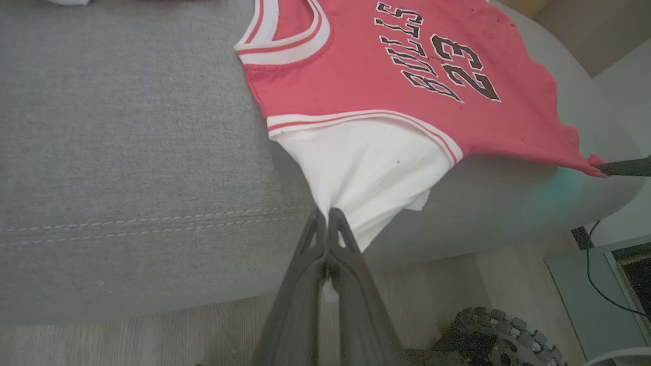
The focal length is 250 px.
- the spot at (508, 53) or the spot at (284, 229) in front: The spot at (284, 229)
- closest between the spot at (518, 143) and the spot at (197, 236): The spot at (197, 236)
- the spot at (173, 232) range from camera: 16.4 cm
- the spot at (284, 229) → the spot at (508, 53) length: 40.7 cm
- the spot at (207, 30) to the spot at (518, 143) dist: 31.4 cm
